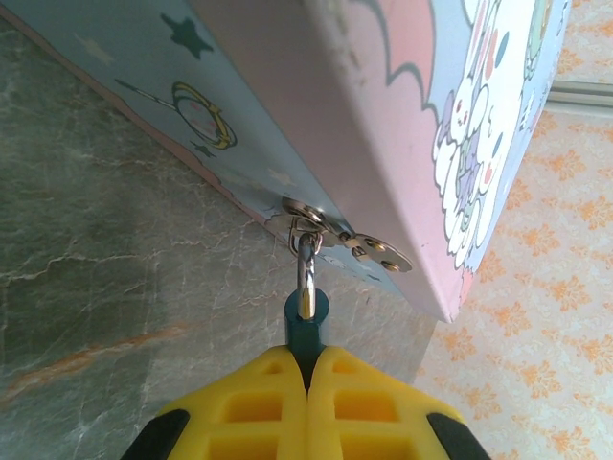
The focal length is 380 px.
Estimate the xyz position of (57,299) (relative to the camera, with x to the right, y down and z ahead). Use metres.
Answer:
(-0.061, 0.017, 0.094)

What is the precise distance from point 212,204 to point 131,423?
7.9cm

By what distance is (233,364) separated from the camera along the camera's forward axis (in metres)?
0.165

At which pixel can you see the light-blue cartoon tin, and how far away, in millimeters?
(402, 115), 53 millimeters

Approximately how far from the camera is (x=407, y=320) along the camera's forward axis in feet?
1.361

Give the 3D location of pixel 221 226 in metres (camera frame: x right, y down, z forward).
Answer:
(-0.028, -0.002, 0.134)

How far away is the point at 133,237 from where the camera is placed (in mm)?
106

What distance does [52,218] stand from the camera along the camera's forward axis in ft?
0.285

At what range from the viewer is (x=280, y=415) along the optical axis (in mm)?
70

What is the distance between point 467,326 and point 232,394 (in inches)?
25.83

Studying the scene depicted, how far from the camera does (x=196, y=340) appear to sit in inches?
5.56

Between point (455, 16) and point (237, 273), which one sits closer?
point (455, 16)

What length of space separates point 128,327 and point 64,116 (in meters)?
0.063

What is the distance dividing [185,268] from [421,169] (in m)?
0.088

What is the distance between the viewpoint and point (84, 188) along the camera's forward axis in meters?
0.091

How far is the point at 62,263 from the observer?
0.092m

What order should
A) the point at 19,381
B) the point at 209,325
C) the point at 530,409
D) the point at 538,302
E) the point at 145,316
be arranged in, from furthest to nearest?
the point at 538,302 > the point at 530,409 > the point at 209,325 > the point at 145,316 > the point at 19,381

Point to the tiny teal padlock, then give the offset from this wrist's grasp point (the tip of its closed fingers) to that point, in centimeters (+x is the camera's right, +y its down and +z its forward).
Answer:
(308, 321), offset (0.0, -1.4, -0.6)

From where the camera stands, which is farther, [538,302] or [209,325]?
[538,302]
